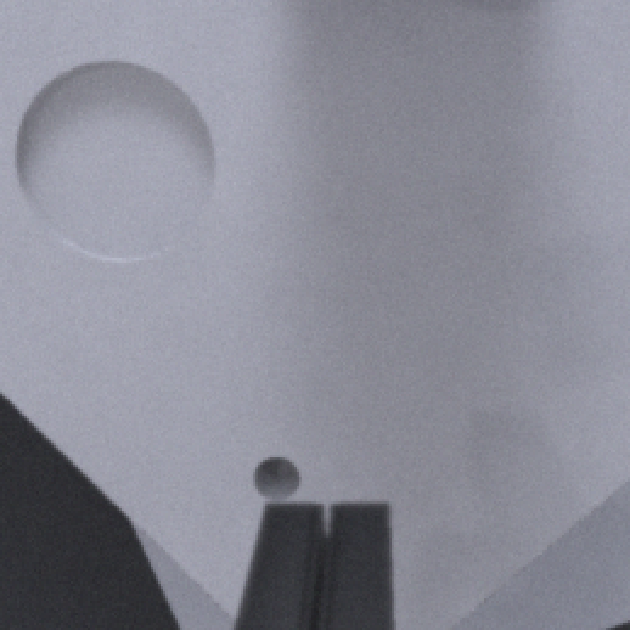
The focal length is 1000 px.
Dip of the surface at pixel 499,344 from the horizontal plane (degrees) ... 0 deg
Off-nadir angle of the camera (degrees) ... 10 deg
